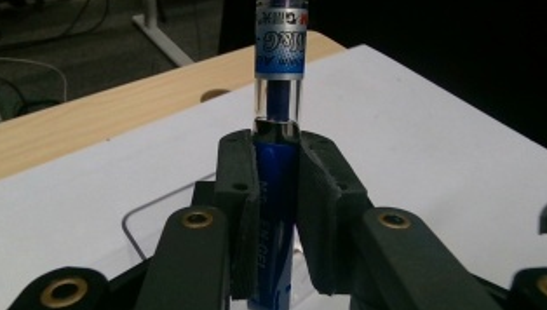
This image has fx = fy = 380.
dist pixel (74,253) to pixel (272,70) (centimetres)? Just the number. 23.2
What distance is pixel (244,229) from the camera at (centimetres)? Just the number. 8.1
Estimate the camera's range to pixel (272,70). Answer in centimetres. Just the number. 10.3
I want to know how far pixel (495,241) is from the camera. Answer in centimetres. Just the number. 34.1
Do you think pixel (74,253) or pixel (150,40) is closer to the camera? pixel (74,253)
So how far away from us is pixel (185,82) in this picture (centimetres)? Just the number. 46.0
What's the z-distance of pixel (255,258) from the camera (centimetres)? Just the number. 8.4
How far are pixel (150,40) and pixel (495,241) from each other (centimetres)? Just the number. 162.7
